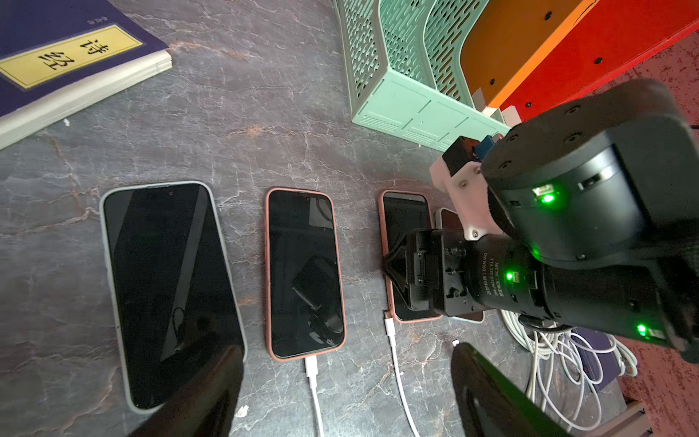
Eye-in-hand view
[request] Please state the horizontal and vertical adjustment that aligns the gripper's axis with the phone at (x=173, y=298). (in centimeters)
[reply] left 12.9 centimeters, down 4.5 centimeters
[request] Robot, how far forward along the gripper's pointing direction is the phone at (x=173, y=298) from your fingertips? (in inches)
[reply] approx. 3.0 inches
